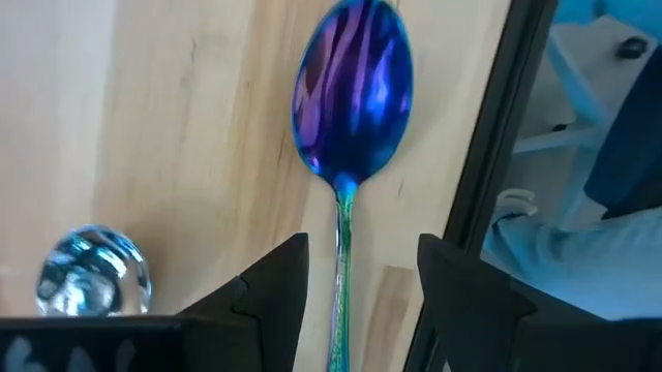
In the wrist view, the vertical jog that puts the tool tip in line with the iridescent purple-blue spoon at (353, 98) is 1.8 in up.
Along the tool axis, the iridescent purple-blue spoon at (353, 98) sits beyond the tool tip by 0.9 in.
